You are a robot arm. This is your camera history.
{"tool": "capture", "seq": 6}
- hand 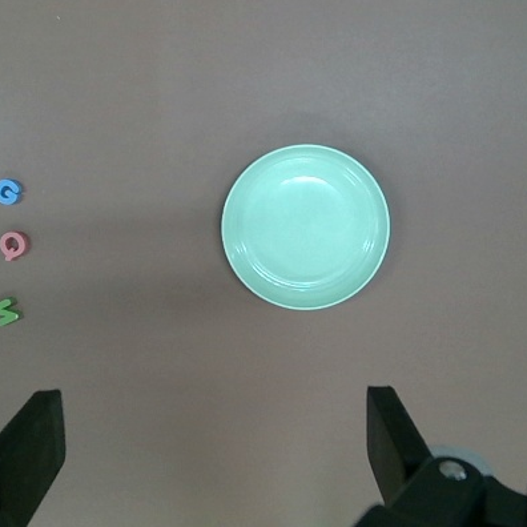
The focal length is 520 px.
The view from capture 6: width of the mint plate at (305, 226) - 19.8 centimeters
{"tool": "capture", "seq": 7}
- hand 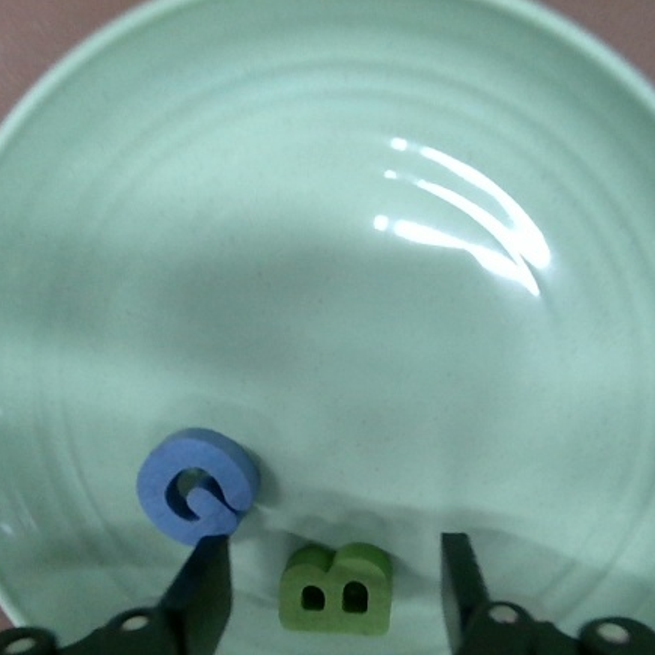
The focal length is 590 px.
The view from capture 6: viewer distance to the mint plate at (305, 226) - 62.7 centimeters
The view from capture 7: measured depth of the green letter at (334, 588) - 15.3 centimeters
